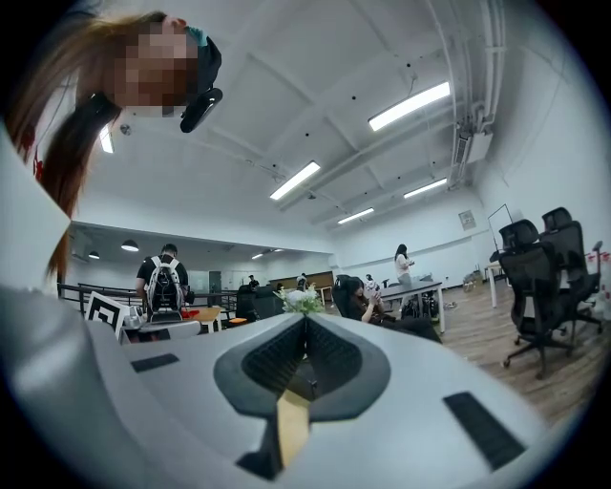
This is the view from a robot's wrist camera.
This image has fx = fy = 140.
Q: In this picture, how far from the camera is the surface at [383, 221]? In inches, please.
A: 183.6 inches.
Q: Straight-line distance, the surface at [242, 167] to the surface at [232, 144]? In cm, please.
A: 58.4 centimeters.
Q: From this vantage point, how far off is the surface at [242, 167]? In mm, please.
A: 2826 millimeters.
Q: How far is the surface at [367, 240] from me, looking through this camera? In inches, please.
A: 197.2 inches.
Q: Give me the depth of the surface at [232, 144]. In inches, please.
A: 90.3 inches.
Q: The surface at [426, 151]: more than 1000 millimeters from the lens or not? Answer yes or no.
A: Yes.
